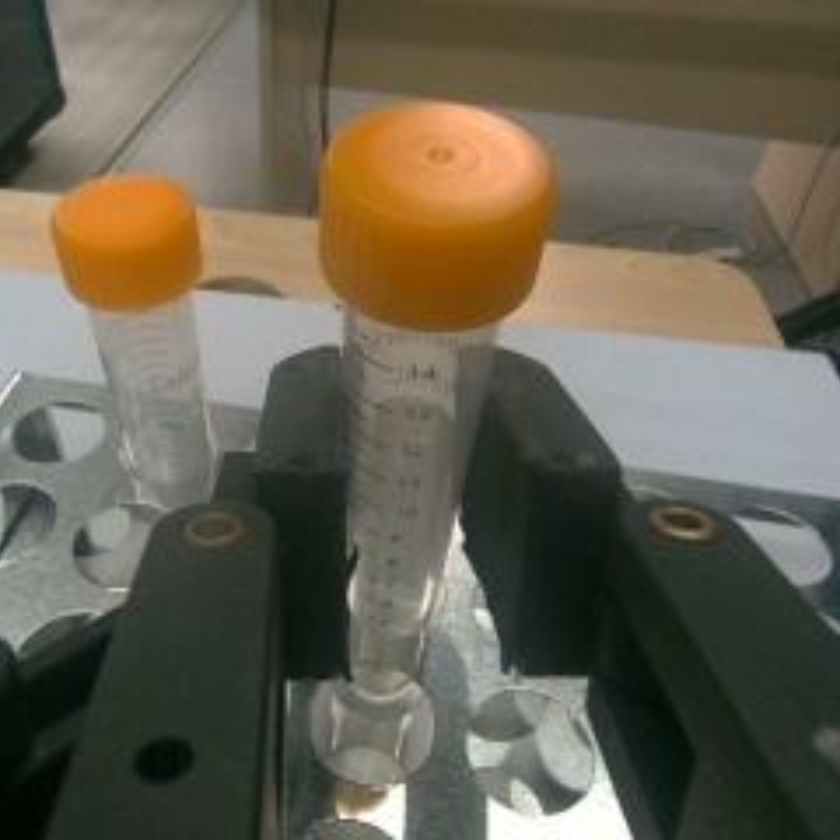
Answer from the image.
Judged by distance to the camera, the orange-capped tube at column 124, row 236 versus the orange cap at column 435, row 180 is farther.
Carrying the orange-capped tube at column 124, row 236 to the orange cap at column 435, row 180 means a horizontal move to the right in the frame.
